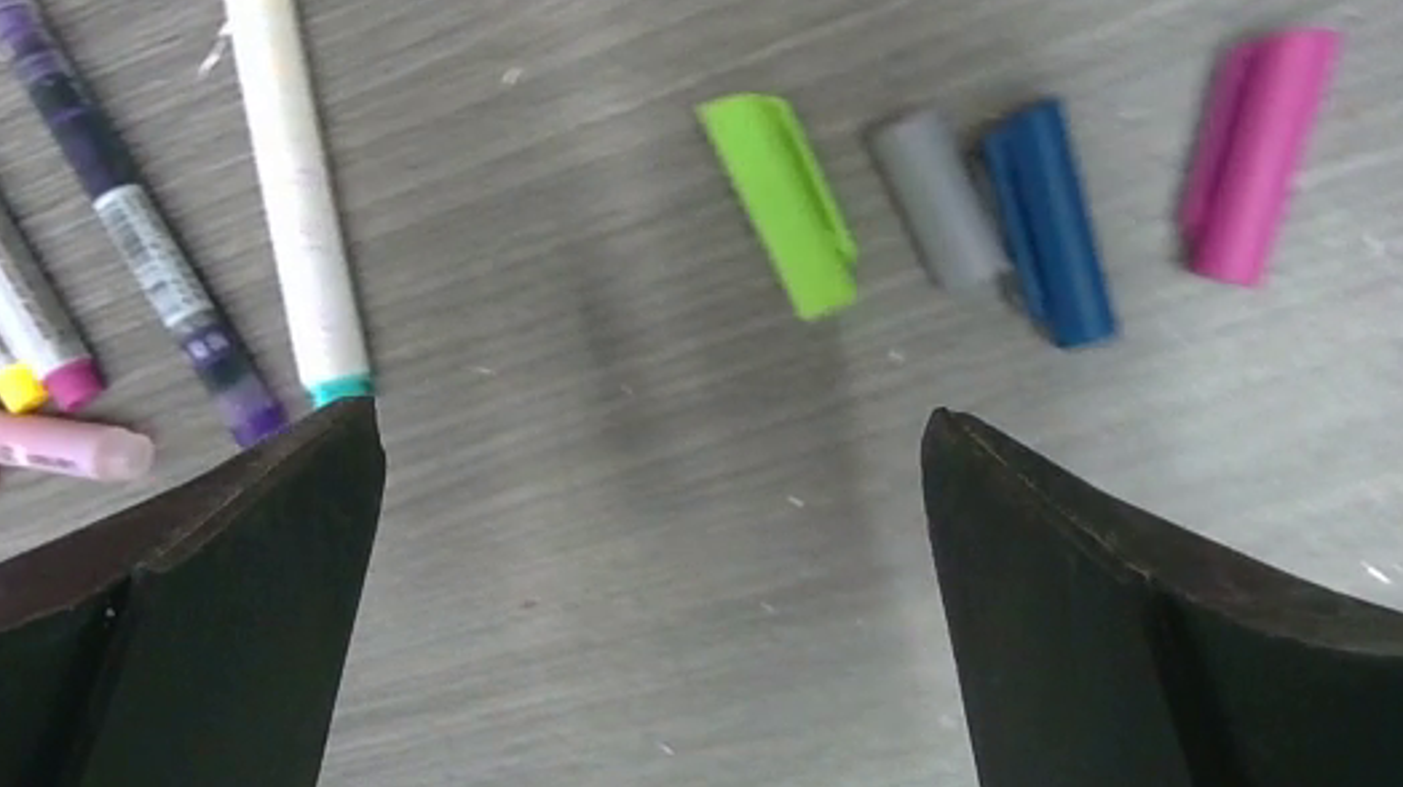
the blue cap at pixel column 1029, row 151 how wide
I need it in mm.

14 millimetres

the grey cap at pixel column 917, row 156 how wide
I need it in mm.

13 millimetres

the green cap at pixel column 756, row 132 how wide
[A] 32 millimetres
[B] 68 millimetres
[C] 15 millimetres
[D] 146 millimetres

C

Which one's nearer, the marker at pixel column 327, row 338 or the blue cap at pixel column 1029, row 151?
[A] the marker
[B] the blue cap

B

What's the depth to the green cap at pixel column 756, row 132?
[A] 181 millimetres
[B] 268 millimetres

A

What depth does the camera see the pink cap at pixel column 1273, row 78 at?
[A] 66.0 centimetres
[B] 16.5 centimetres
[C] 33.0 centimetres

B

